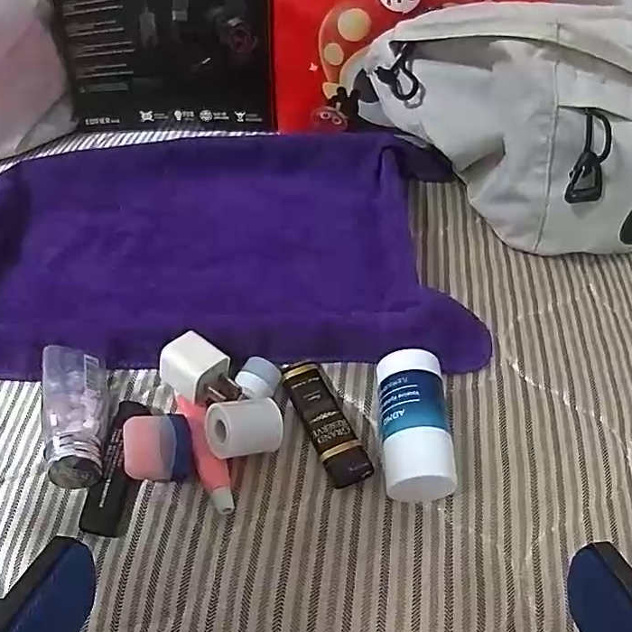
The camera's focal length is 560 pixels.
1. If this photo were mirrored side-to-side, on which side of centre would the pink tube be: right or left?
right
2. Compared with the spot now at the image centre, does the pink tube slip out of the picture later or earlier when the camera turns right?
earlier
